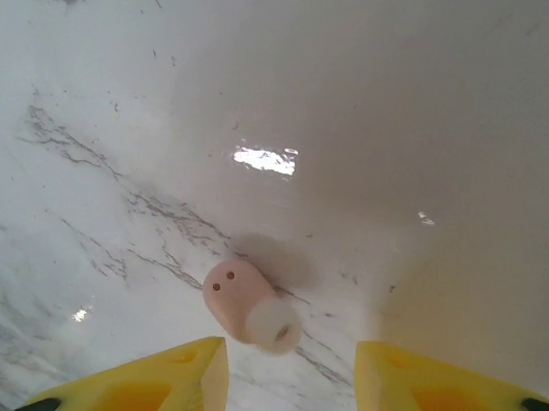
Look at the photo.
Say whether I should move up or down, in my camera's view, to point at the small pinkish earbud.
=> Up.
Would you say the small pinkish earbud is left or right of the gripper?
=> Left.
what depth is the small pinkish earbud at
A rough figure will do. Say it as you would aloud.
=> Four inches.
